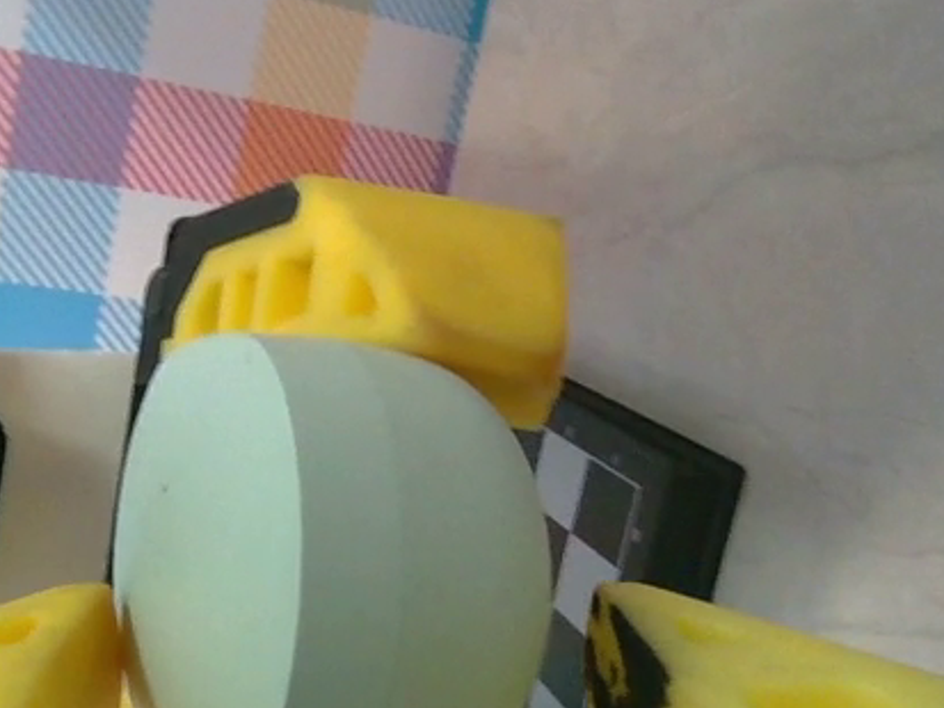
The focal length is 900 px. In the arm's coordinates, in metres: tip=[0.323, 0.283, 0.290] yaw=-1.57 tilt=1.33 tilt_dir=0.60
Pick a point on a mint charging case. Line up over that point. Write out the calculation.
Mint charging case: pixel (328, 574)
Where the gripper would land: (353, 629)
Error right in the image ≈ 0.027 m (measured in the arm's xy plane; from this camera angle, the point appears left of the landing spot)
Error up in the image ≈ 0.000 m
Image right, in the arm's axes = (cos(yaw), sin(yaw)) = (cos(-1.57), sin(-1.57)) = (0.001, -1.000)
Image up, in the arm's axes = (-sin(yaw), cos(yaw)) = (1.000, 0.001)
Move = error right × image right + error up × image up = 0.027 × (0.001, -1.000) + 0.000 × (1.000, 0.001) = (0.000, -0.027) m
Target = tip + move = (0.323, 0.283) + (0.000, -0.027) = (0.323, 0.256) m
Length of the move = √(0.000² + (-0.027)²) = 0.027 m
Lined up to begin with (within 0.02 m)? 0.027 ≥ 0.02, so no
